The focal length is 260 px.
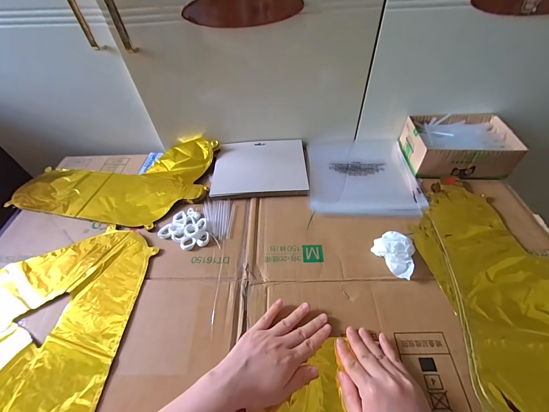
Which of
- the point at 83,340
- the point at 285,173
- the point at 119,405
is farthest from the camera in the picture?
the point at 285,173

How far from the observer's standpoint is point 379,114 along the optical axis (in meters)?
0.697

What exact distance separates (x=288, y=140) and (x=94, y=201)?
0.437 m

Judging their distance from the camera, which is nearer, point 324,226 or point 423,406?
point 423,406

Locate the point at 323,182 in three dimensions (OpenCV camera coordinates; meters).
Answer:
(0.102, -0.049, 0.542)

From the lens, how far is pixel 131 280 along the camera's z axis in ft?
1.384

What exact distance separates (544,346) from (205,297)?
465 millimetres

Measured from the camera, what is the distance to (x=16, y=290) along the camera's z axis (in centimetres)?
40.5

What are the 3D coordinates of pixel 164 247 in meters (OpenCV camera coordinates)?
(-0.194, 0.072, 0.463)

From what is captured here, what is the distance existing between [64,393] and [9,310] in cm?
17.0

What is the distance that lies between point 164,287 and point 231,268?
0.108 metres

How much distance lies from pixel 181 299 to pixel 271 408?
0.627 ft

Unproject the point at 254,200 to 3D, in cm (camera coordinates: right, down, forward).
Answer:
(-4.0, -1.1, 52.7)

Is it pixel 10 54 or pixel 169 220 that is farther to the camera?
pixel 10 54

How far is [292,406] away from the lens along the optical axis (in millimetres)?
313

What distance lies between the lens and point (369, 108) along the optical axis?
27.34 inches

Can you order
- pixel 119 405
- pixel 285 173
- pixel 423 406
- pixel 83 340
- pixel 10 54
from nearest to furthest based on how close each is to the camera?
pixel 423 406
pixel 119 405
pixel 83 340
pixel 285 173
pixel 10 54

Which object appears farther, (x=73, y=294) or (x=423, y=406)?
(x=73, y=294)

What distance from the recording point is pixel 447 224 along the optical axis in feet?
1.523

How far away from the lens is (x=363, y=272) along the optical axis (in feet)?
1.368

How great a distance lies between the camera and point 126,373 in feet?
1.118

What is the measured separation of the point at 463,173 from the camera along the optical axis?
0.534 m

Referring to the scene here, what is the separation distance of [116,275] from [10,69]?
0.859 m
